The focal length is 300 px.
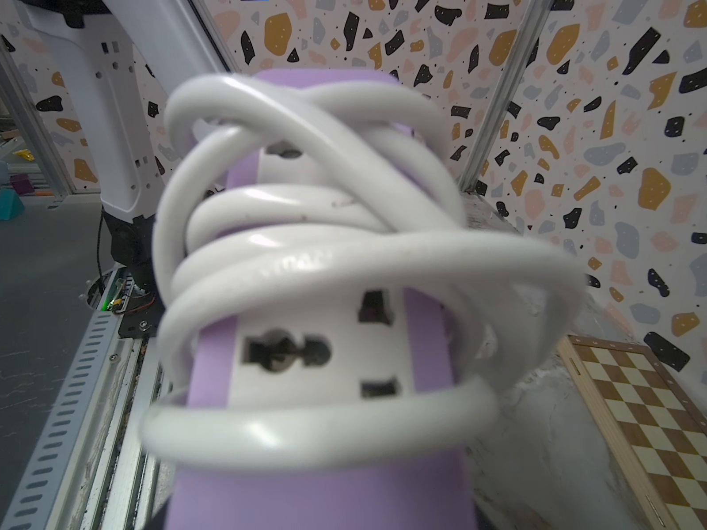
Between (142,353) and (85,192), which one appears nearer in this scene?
(142,353)

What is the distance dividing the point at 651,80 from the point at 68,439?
934mm

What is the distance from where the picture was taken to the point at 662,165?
524 millimetres

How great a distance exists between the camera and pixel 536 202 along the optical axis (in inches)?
28.58

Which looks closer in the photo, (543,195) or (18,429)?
(18,429)

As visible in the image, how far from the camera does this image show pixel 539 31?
2.244 ft

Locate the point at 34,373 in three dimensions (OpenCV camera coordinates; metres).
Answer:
(-0.404, 0.129, 0.332)

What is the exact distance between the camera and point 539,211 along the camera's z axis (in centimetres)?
72.2

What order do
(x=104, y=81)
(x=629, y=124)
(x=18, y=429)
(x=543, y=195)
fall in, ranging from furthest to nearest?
(x=543, y=195) → (x=629, y=124) → (x=18, y=429) → (x=104, y=81)

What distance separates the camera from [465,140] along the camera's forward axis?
83.3 centimetres

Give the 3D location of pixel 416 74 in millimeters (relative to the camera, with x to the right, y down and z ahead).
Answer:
(140, -404, 695)

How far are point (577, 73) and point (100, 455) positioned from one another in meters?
0.94

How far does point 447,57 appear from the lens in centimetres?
69.2

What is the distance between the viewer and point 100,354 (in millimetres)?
365

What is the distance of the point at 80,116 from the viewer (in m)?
0.27

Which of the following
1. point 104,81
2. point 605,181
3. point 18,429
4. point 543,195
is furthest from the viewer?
point 543,195

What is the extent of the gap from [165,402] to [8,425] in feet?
1.47

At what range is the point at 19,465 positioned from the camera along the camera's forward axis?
27.1 centimetres

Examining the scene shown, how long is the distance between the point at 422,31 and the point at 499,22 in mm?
173

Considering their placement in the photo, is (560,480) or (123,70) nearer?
(123,70)

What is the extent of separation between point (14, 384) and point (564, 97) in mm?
1008

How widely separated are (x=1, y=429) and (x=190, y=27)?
0.44 meters

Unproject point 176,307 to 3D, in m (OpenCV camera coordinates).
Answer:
(-0.036, 0.008, 0.057)
